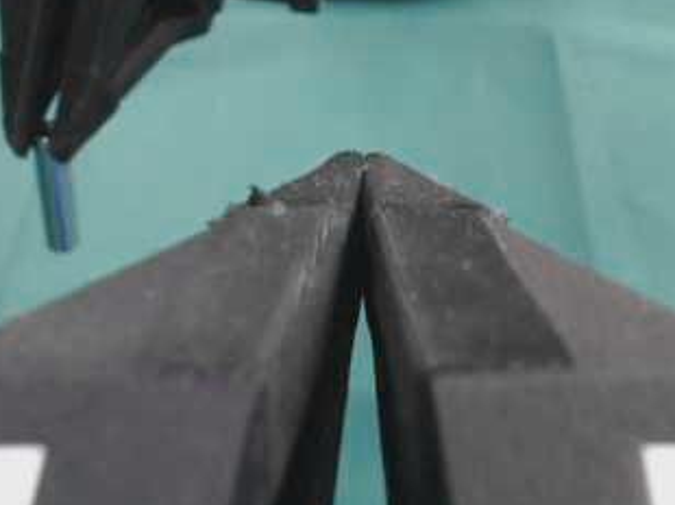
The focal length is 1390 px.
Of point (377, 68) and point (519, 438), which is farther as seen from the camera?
point (377, 68)

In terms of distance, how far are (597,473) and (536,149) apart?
1.693ft

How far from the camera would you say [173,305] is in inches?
2.89

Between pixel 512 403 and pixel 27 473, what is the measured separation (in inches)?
0.78

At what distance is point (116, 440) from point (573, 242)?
1.556ft

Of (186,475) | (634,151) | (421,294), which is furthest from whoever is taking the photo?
(634,151)

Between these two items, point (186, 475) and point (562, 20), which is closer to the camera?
point (186, 475)

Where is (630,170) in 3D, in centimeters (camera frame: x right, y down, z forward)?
(11.7, -3.3, 55.4)

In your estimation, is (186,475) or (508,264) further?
(508,264)

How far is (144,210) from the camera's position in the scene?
0.540m

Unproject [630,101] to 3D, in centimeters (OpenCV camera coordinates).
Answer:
(12.5, -6.5, 58.9)

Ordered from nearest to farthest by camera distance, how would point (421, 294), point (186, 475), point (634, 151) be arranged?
1. point (186, 475)
2. point (421, 294)
3. point (634, 151)

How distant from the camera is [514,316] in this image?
0.239 feet

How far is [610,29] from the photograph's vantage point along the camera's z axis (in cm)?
62.9

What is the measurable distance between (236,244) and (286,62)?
1.745 feet

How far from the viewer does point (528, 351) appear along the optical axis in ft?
0.220

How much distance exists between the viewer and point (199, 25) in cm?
38.9

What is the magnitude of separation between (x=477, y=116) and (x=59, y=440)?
0.532m

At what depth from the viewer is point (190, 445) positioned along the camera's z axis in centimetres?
5.7

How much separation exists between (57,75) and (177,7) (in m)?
0.051

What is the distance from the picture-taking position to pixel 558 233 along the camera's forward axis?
0.525 metres

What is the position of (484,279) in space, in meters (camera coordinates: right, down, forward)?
(0.008, 0.002, 0.080)

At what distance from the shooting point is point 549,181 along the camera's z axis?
547 millimetres
